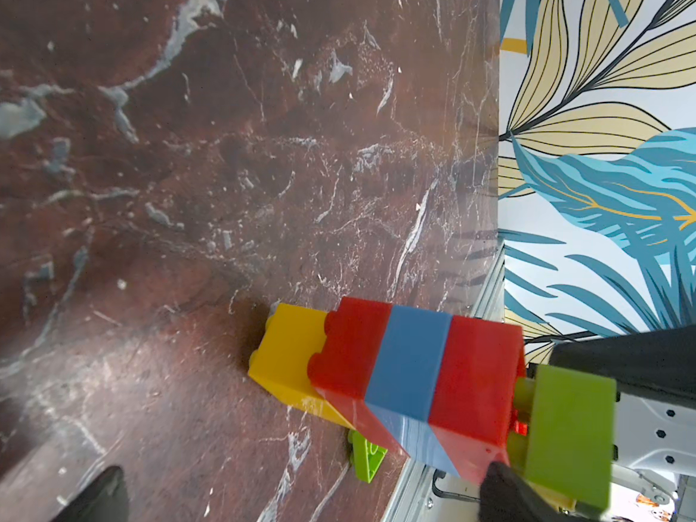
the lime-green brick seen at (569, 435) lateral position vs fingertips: 7 cm to the right
